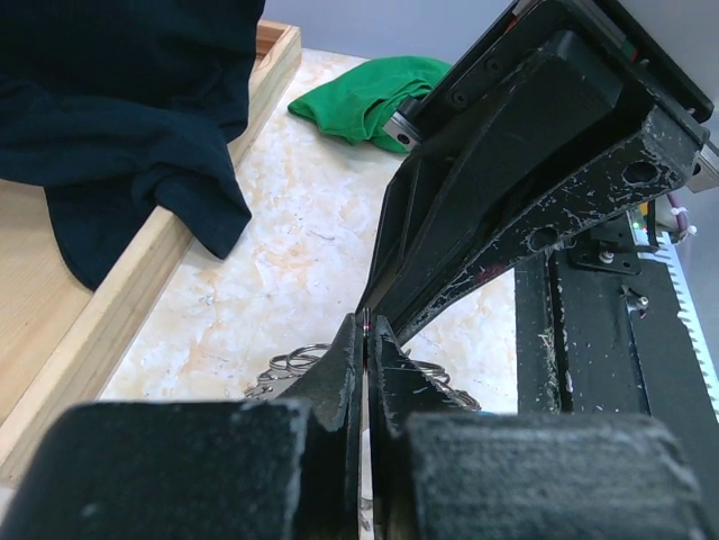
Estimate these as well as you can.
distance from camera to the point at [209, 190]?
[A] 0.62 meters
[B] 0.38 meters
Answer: [B] 0.38 meters
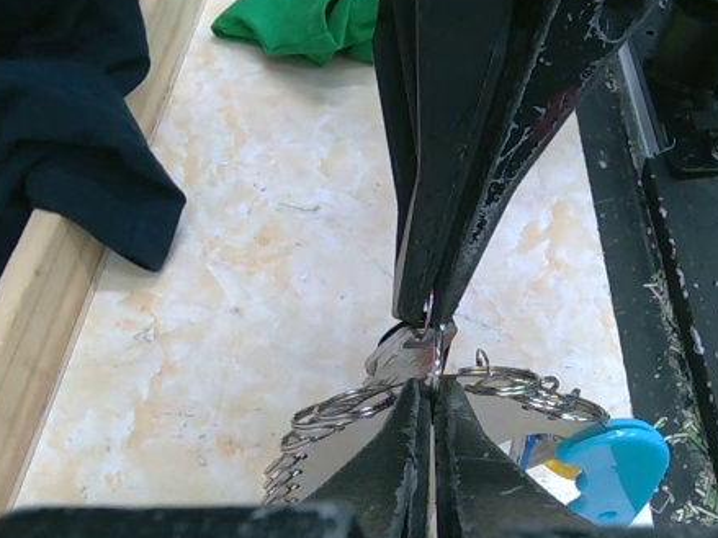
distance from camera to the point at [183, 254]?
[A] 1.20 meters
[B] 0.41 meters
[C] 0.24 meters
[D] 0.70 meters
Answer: [B] 0.41 meters
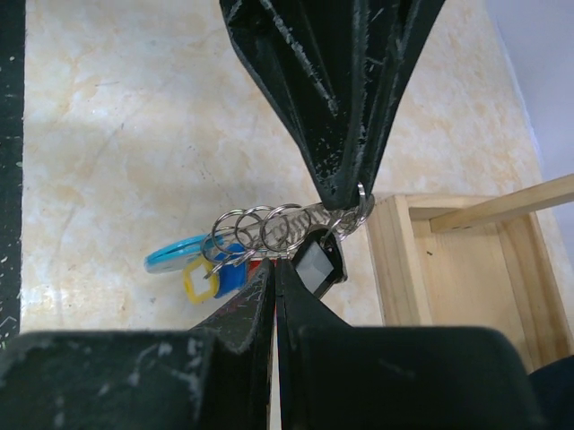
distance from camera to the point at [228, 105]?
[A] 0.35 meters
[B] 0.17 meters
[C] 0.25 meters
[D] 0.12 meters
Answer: [A] 0.35 meters
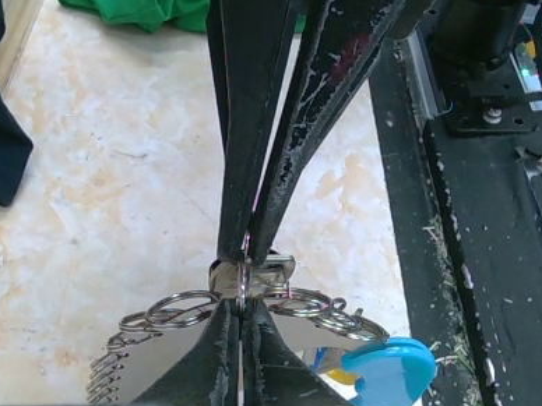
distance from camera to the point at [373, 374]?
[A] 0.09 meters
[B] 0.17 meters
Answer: [B] 0.17 meters
